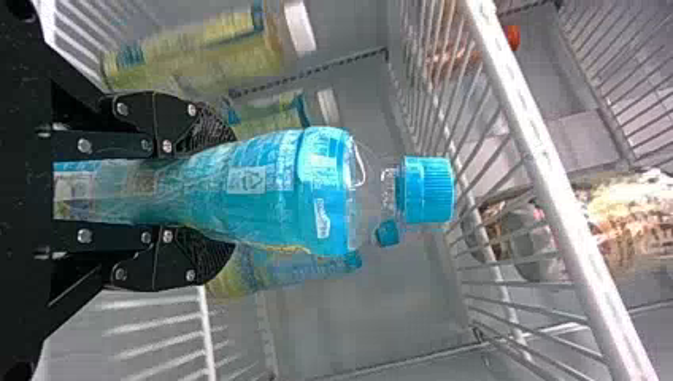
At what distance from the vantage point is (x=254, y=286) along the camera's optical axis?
14.00 inches

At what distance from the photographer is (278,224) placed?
0.110 meters

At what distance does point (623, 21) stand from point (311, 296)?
1.850 feet

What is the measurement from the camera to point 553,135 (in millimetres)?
511

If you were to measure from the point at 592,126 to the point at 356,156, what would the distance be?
0.542 m

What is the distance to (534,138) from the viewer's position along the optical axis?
169mm

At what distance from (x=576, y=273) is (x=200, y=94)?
0.994 ft

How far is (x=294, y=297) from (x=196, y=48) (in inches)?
14.48

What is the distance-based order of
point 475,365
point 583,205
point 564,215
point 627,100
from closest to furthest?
point 564,215 → point 583,205 → point 475,365 → point 627,100

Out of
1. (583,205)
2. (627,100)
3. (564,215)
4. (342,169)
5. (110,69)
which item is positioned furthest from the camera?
(627,100)

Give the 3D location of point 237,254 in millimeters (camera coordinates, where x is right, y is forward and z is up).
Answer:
(-106, 349, -67)

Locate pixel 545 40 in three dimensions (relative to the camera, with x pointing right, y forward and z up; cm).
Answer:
(33.9, 57.0, 24.8)

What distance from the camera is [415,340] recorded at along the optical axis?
1.567ft

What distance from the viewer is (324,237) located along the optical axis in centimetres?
11.0

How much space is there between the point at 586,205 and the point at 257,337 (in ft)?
1.388

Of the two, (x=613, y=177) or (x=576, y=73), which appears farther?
(x=576, y=73)

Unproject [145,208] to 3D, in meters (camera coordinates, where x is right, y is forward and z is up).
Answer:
(-0.085, 0.149, -0.009)

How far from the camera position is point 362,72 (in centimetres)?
58.0

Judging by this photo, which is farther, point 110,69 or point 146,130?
point 110,69

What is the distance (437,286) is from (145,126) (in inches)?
17.85

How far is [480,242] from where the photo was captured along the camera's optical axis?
0.322 meters

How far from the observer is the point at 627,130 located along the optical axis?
0.485 meters

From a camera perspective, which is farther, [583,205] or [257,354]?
[257,354]
